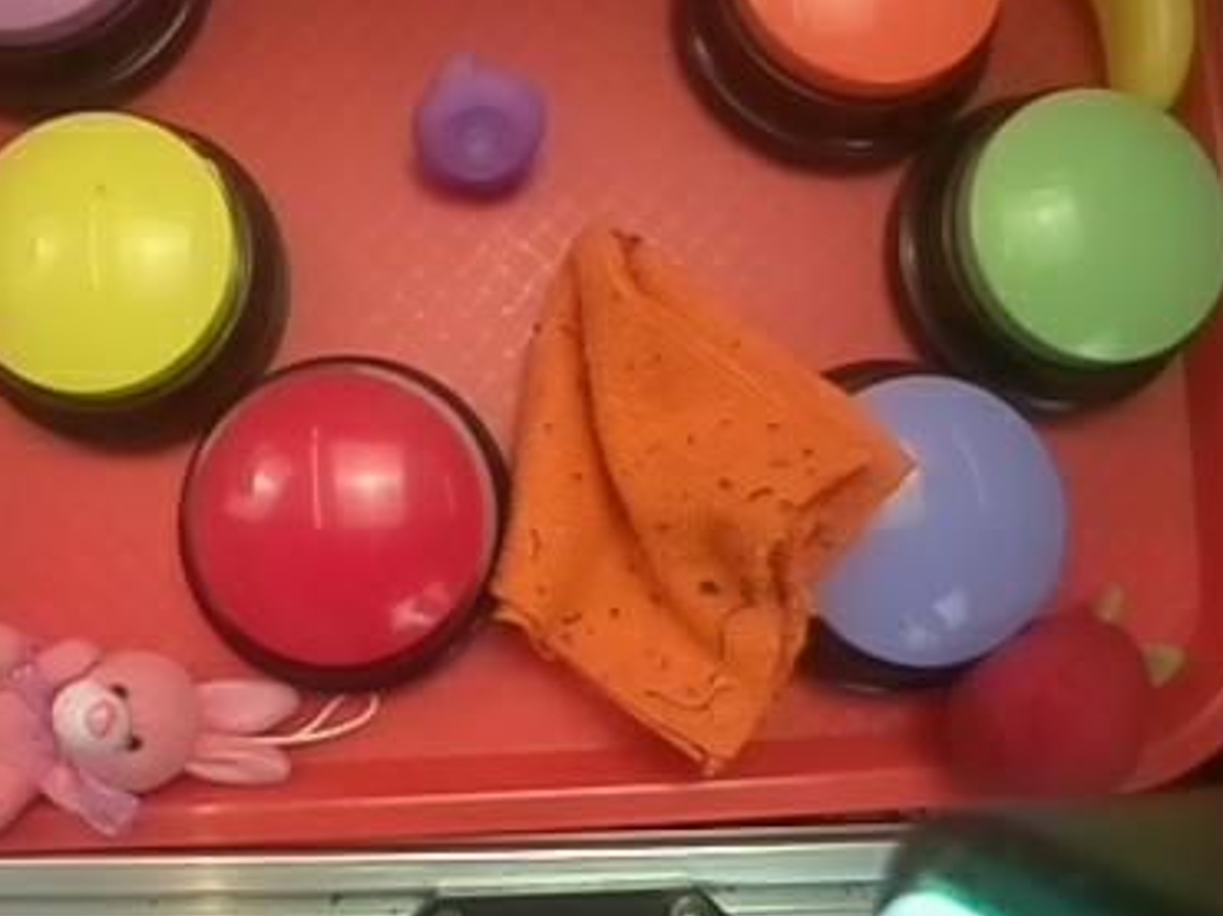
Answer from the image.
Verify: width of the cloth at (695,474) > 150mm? no
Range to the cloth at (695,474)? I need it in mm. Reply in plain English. The camera is separated from the cloth at (695,474) by 257mm.
